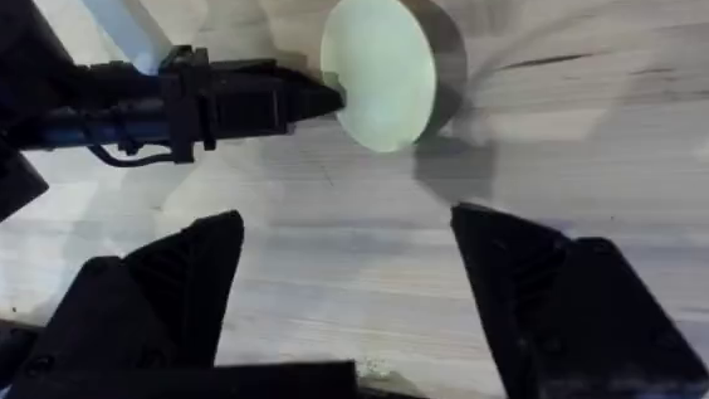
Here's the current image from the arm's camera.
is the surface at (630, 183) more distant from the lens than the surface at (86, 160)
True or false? False.
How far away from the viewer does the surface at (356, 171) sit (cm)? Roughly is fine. 38 cm or so.
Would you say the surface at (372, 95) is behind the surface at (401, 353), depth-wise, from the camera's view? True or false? False.
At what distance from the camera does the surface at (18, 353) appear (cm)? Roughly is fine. The surface at (18, 353) sits about 58 cm away.
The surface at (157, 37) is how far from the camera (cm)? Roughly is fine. Its depth is about 30 cm.
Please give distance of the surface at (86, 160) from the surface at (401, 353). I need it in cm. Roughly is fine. The distance is about 40 cm.
